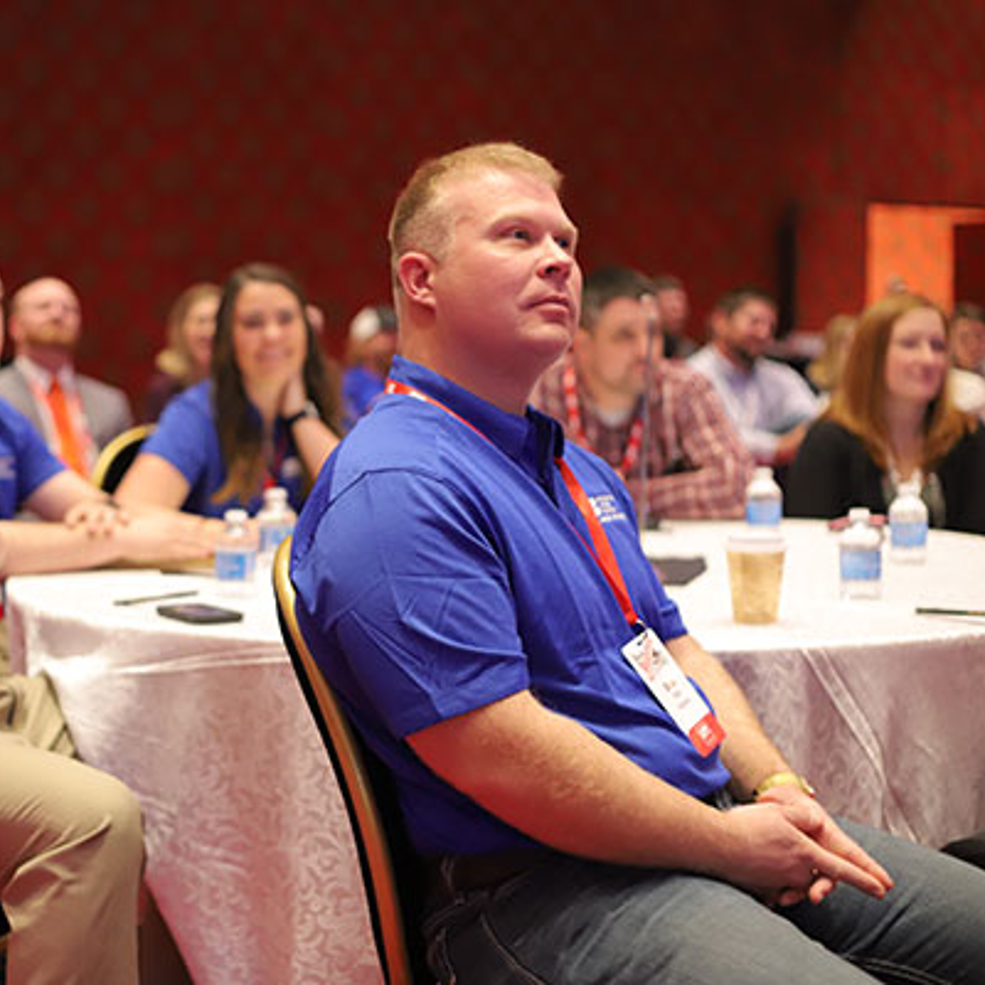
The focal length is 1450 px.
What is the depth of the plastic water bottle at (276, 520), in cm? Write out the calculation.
Edges: (267, 488), (275, 552)
True span ≈ 12.6 cm
Span in pixels = √((275 − 267)² + (552 − 488)²) = 64 px
Distance from the camera = focal length × true span / span in pixels = 1450 × 12.6 / 64 = 285.5 cm
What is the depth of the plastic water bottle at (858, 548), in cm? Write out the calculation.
Edges: (860, 508), (860, 598)
True span ≈ 14.8 cm
Span in pixels = 598 − 508 = 90 px
Distance from the camera = focal length × true span / span in pixels = 1450 × 14.8 / 90 = 238.4 cm
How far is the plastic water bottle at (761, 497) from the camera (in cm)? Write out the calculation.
Edges: (763, 466), (763, 527)
True span ≈ 12.2 cm
Span in pixels = 527 − 466 = 61 px
Distance from the camera = focal length × true span / span in pixels = 1450 × 12.2 / 61 = 290.0 cm
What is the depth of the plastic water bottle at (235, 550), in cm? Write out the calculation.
Edges: (239, 508), (232, 583)
True span ≈ 12.9 cm
Span in pixels = √((239 − 232)² + (583 − 508)²) = 75 px
Distance from the camera = focal length × true span / span in pixels = 1450 × 12.9 / 75 = 249.4 cm
